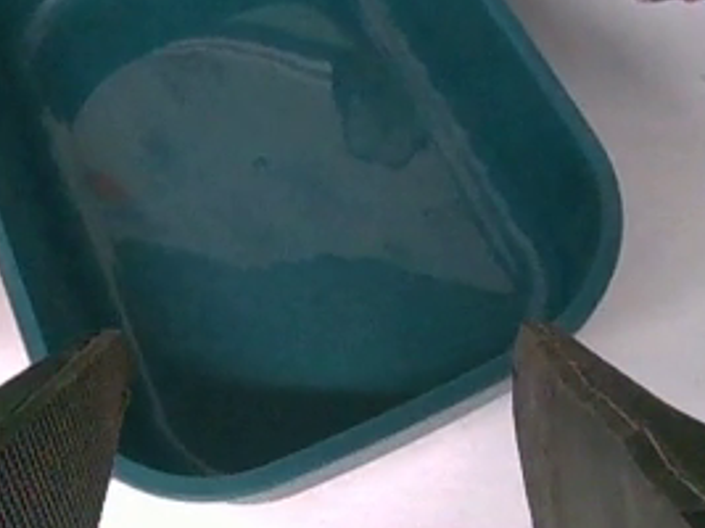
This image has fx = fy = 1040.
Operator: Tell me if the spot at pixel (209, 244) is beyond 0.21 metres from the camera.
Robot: Yes
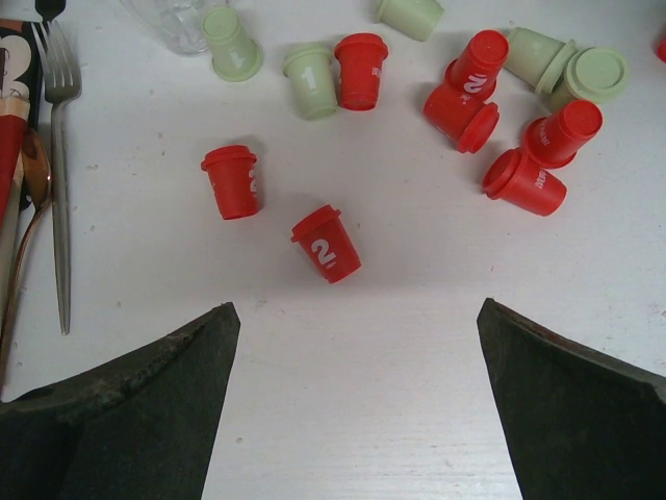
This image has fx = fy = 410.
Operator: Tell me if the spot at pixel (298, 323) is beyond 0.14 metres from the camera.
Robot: Yes
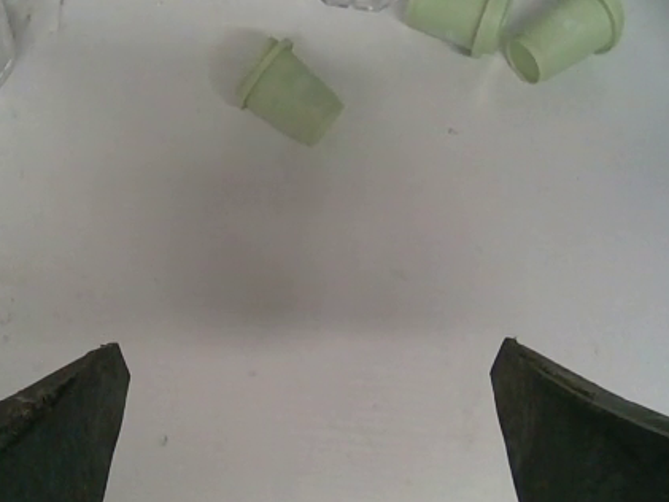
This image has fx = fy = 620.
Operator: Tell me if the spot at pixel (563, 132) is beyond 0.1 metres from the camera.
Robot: Yes
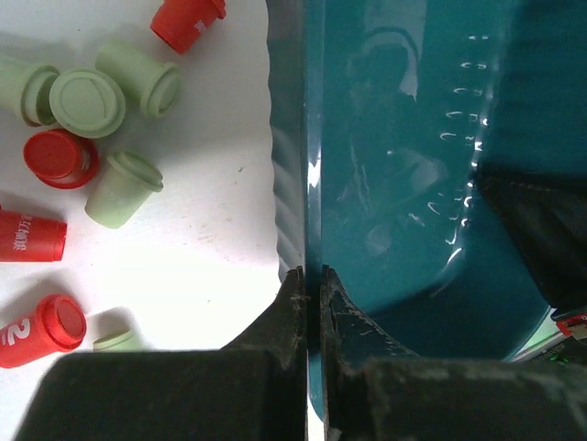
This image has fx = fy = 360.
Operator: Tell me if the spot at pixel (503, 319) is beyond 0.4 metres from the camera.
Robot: No
